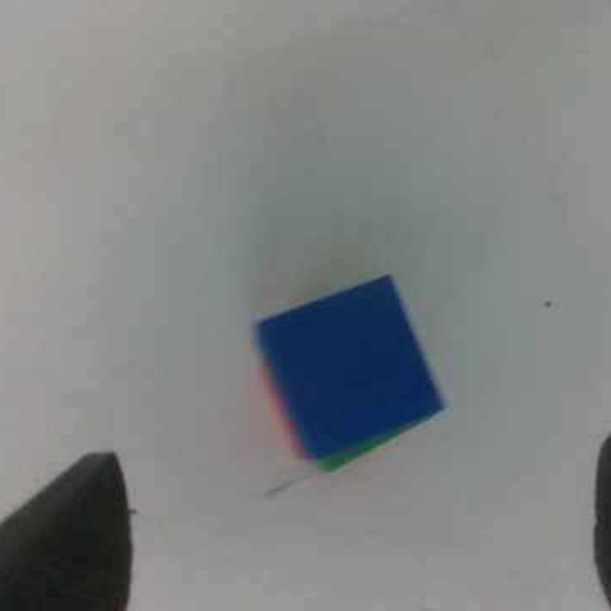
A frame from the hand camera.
- Compute the lateral displacement of the blue cube located at column 348, row 367 from the center of the fingertips.
- 3 mm to the left
- 300 mm forward along the gripper axis — would that still leave it short of the blue cube located at column 348, row 367?
- No
